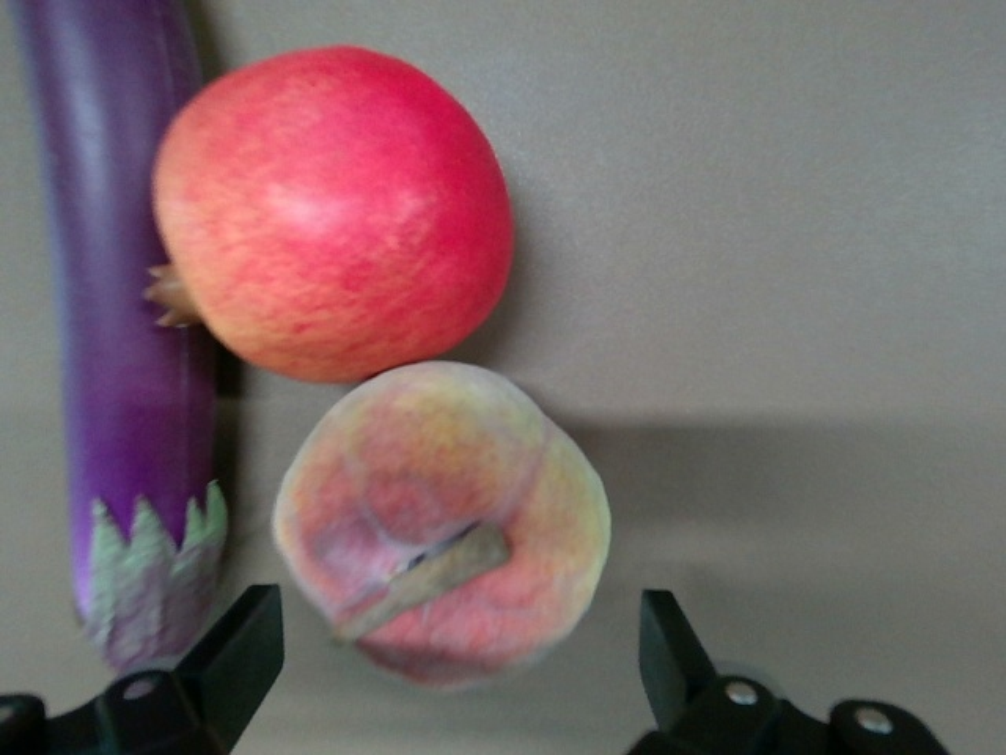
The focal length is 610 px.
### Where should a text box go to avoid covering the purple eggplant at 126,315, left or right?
right

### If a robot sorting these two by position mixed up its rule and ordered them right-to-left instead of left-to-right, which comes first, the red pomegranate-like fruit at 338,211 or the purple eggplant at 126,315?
the red pomegranate-like fruit

